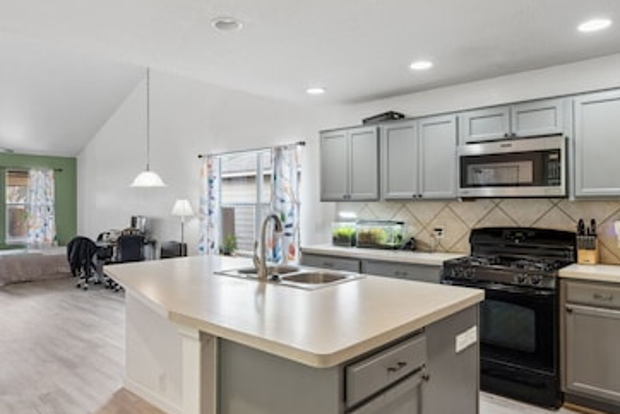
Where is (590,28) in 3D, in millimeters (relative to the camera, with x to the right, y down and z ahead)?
(1674, -1082, 3003)

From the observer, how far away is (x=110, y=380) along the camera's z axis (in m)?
3.45

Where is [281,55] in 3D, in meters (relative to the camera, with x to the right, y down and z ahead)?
(-0.22, -1.08, 3.37)

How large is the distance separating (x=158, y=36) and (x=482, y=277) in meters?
2.74

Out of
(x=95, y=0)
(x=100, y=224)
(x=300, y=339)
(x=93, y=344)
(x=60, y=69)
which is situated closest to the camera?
(x=300, y=339)

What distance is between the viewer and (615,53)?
11.6 feet

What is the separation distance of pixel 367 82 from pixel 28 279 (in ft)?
22.1

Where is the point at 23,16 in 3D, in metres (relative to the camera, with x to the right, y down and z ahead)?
(-1.63, -1.08, 2.53)

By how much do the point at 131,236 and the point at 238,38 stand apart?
4.84m

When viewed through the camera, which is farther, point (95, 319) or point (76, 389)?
point (95, 319)

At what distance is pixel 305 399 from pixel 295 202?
3971mm

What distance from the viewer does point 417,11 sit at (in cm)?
268

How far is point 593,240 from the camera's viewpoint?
3570 mm

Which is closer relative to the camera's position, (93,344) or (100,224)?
(93,344)

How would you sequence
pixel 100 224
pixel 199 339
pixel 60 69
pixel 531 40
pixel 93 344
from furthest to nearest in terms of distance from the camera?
pixel 100 224 → pixel 60 69 → pixel 93 344 → pixel 531 40 → pixel 199 339

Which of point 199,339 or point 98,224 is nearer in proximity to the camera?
point 199,339

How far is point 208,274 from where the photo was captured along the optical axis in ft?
9.38

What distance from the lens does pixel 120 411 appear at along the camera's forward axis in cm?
298

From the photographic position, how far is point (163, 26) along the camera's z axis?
2761mm

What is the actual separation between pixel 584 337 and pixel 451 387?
146 centimetres

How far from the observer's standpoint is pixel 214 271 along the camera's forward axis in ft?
9.81

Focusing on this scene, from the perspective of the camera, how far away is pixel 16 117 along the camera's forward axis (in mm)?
7450

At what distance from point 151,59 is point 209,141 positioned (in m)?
3.31
